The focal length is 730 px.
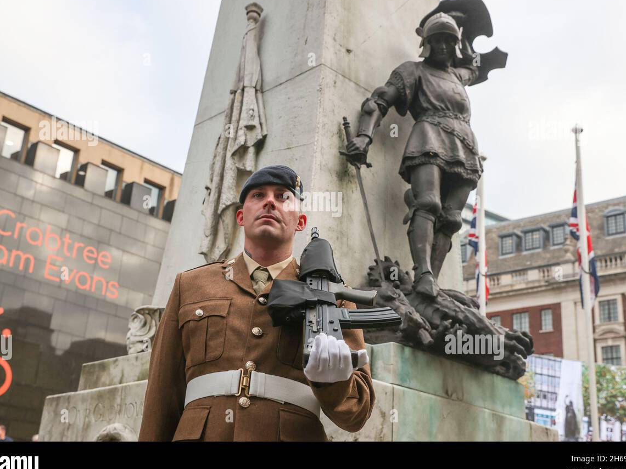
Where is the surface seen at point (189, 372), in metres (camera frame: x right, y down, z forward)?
(-0.51, 0.57, 3.01)

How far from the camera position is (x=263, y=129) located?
7.07 m

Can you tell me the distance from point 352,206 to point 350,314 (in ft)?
13.0

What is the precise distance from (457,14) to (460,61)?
0.52 m

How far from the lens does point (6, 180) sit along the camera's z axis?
3046 centimetres

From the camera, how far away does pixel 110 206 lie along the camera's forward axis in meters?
34.0

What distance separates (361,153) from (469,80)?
1.88 meters

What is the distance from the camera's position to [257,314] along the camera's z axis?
117 inches

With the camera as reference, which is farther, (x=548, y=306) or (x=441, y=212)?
(x=548, y=306)

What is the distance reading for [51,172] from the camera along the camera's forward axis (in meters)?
32.1

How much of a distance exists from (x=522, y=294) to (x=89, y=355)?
28.4 meters

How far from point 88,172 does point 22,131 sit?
3.30 m

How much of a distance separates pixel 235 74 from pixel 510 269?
154 feet

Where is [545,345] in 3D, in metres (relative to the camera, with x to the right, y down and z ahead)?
(14.60, 7.01, 46.04)

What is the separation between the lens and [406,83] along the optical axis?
22.4ft

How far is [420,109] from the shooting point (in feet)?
22.6

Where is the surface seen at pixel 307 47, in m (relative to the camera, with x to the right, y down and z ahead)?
(-0.05, -1.84, 7.20)

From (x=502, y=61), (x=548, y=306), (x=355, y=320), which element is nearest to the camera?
(x=355, y=320)

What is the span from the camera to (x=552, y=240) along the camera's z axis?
52.6 m

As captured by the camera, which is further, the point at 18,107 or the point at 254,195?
the point at 18,107

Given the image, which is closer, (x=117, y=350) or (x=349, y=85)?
(x=349, y=85)

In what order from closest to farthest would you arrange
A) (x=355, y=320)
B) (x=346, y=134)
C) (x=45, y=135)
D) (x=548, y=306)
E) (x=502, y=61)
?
(x=355, y=320) < (x=346, y=134) < (x=502, y=61) < (x=45, y=135) < (x=548, y=306)

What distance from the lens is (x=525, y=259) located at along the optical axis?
52623 millimetres
